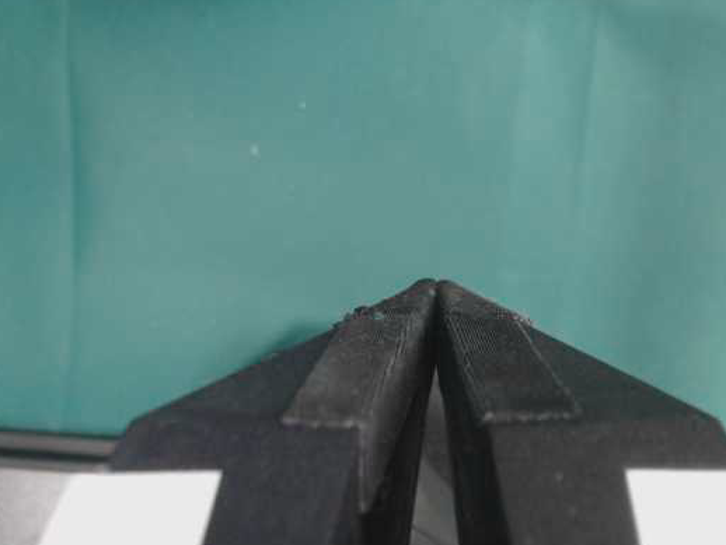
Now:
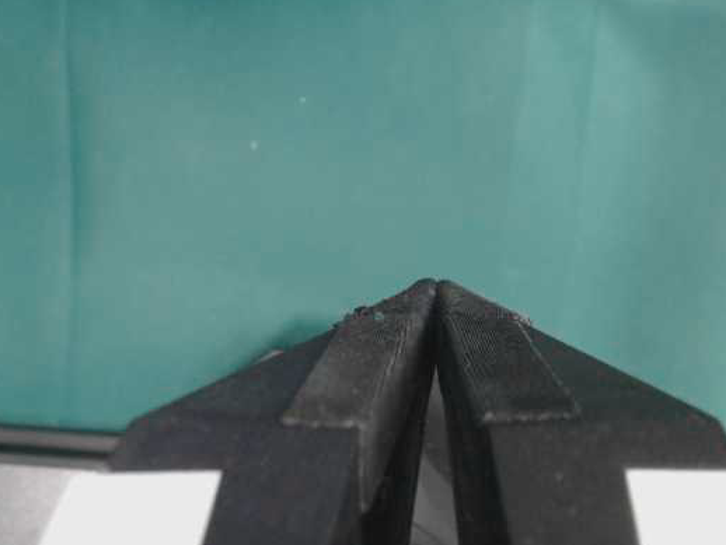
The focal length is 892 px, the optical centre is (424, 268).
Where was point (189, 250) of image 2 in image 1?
[189, 252]
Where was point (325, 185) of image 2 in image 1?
[325, 188]
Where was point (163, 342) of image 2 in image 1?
[163, 345]
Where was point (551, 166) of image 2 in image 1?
[550, 168]
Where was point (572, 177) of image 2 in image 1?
[571, 179]
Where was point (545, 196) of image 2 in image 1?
[544, 198]
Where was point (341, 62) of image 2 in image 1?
[340, 65]
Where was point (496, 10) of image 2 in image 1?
[495, 13]
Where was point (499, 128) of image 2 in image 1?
[498, 130]
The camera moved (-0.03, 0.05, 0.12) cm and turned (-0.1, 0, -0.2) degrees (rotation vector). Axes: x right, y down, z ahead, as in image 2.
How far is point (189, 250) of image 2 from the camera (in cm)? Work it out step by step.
Match in image 1: (189, 252)
Lens distortion: small
With the camera's turn undone = (189, 252) rotated by (0.1, 0, 0.2) degrees = (189, 250)
Disparity in x = 189 - 189 = 0 px, too small to triangulate
Depth ~ 42.1 cm
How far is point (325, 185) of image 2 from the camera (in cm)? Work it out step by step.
Match in image 1: (325, 188)
Lens distortion: small
With the camera's turn undone = (325, 188) rotated by (0.1, 0, 0.2) degrees = (325, 186)
Disparity in y = 186 - 185 = 1 px, too small to triangulate
Depth ~ 42.1 cm
